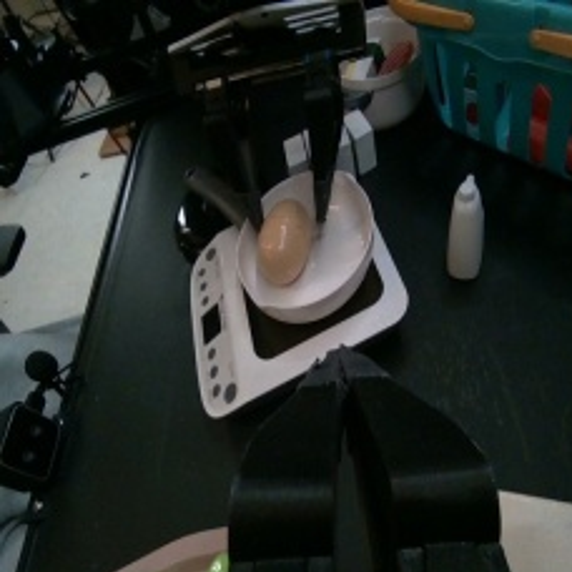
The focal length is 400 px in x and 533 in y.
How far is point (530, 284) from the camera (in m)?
0.32
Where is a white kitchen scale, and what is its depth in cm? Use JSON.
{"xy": [279, 370], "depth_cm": 29.5}
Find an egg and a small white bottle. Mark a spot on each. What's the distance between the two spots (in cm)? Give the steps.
Egg: pixel (287, 239), depth ~ 30.2 cm
Small white bottle: pixel (462, 234), depth ~ 30.3 cm
Gap in the image plane ~ 13.5 cm
Depth gap = 30.3 - 30.2 = 0.1 cm
Total distance = sqrt(gap in the image plane**2 + depth gap**2) = sqrt(13.5**2 + 0.1**2) = 13.5 cm
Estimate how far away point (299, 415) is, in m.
0.10
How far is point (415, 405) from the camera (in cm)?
10.1
